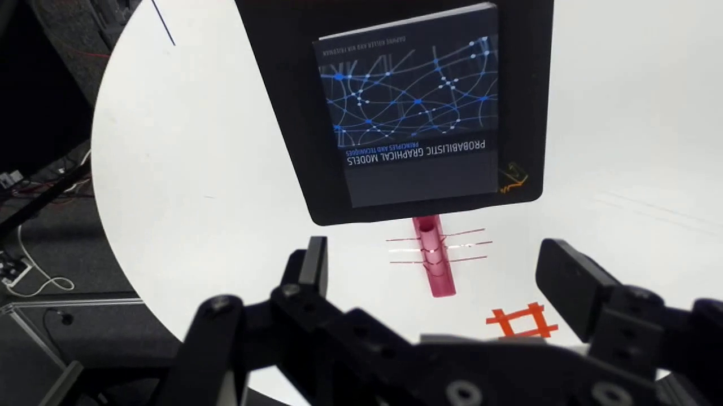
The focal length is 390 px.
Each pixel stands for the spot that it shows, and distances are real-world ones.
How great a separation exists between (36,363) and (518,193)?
123.09 inches

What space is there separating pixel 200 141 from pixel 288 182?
0.484 feet

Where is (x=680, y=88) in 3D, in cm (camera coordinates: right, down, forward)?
(40.9, -14.3, 48.6)

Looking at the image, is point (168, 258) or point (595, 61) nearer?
point (595, 61)

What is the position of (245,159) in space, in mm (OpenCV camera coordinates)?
(-173, -67, 606)

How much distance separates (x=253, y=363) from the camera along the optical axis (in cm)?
11.2

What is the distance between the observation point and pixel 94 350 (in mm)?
2472

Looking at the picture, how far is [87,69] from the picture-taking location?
1325 mm

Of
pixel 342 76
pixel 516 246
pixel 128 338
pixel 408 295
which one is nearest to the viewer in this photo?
pixel 342 76

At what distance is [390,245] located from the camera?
67.6cm

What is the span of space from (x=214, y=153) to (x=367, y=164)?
0.820 ft

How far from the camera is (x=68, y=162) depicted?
1.559 metres

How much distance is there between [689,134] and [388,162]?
40.3 cm

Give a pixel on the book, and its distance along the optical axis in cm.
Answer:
[418, 180], 53.4 cm

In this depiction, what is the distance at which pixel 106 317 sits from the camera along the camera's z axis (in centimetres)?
225.8

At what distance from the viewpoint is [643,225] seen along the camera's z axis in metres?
0.606

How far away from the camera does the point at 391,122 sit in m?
0.490

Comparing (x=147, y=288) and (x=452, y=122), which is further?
(x=147, y=288)
